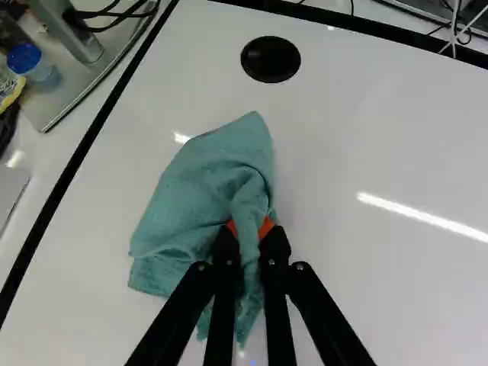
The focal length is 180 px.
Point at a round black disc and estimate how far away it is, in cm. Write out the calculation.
Pixel: (271, 60)
Edges: (240, 59), (300, 59)
Apparent size = 300 - 240 = 60 px
Actual size ≈ 9.0 cm
Distance from the camera = focal length · actual size / apparent size = 180 · 9.0 / 60 = 27.0 cm
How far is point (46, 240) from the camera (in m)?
0.206
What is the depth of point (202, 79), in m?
0.264
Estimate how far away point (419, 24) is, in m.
0.282
